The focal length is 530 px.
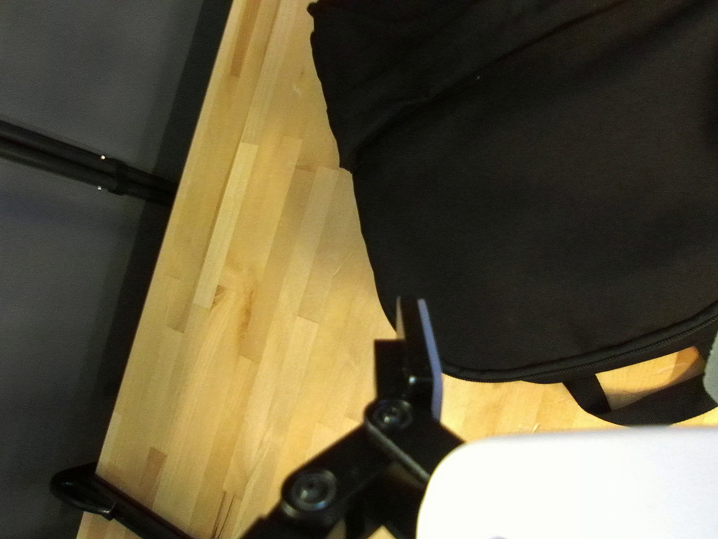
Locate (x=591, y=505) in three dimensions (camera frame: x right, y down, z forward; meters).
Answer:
(0.031, 0.031, 0.069)

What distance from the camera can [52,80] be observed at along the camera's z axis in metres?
0.65

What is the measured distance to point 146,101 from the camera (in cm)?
76.4

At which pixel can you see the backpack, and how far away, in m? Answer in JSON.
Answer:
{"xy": [574, 189], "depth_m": 0.346}

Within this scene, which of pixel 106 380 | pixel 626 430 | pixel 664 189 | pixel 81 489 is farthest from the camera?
pixel 106 380

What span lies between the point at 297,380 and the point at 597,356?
0.994 ft

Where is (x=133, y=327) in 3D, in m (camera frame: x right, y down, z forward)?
(-0.353, 0.090, 0.823)

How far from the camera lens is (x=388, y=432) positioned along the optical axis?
100mm

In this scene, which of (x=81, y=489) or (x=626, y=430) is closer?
(x=626, y=430)

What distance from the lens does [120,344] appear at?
2.660 feet

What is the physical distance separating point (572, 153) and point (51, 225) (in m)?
0.64

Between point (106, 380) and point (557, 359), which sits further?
point (106, 380)

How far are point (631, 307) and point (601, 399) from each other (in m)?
0.12

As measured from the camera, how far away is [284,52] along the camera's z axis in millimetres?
603

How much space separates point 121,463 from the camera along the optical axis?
2.071ft

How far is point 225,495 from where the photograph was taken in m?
0.56

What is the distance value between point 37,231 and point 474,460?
737 millimetres

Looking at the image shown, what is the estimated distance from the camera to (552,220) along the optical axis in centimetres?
34.9
